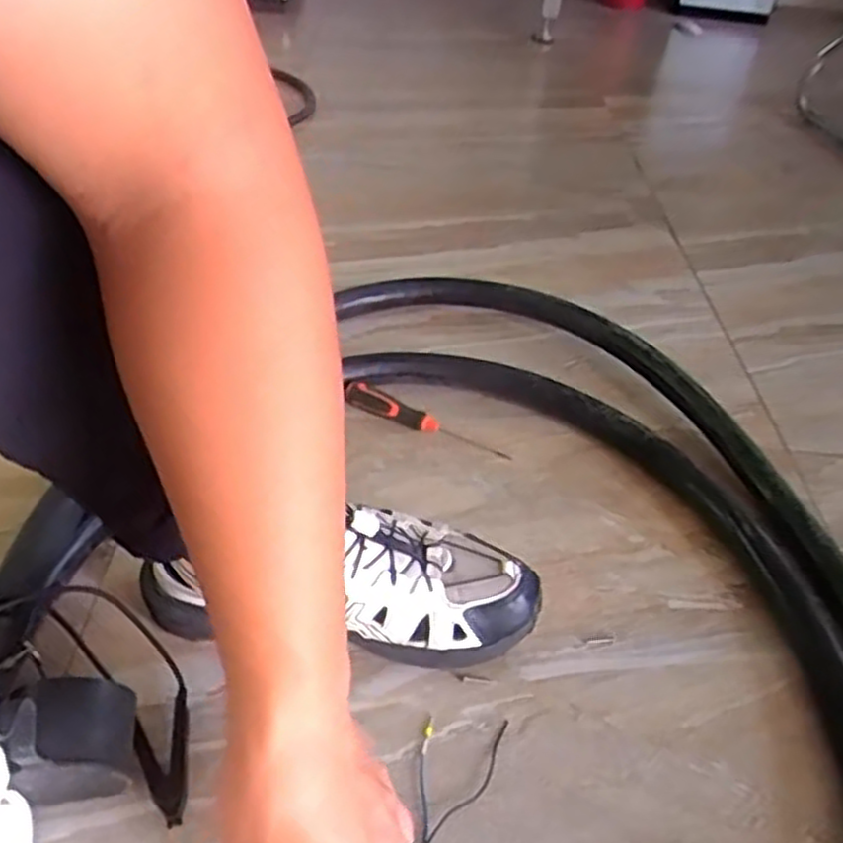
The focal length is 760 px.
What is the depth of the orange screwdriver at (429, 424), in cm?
71.6
